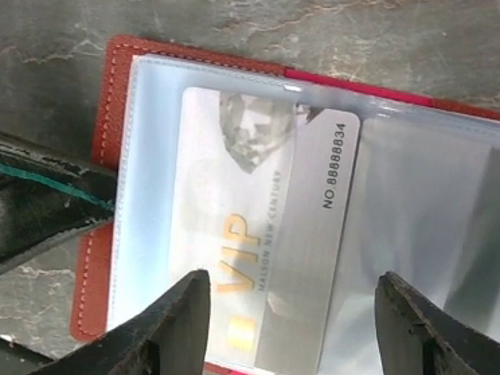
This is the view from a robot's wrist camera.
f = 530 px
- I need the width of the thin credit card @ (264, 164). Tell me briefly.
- Looks like 5.4 centimetres.
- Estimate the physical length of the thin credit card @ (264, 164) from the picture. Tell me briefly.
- Around 8.7 centimetres long.
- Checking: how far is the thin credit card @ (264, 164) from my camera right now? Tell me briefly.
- 15.6 centimetres, roughly.
